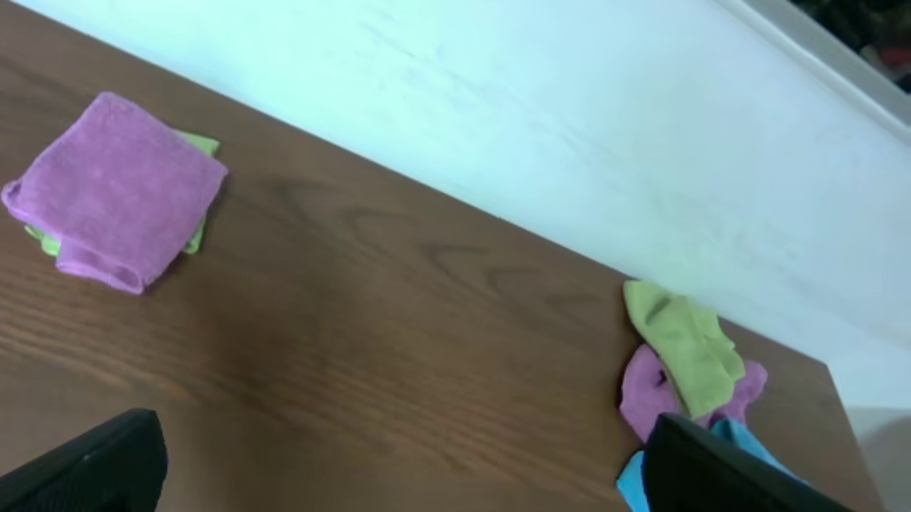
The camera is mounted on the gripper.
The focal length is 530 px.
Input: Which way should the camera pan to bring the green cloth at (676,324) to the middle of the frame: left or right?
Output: right
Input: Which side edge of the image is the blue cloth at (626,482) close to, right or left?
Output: right
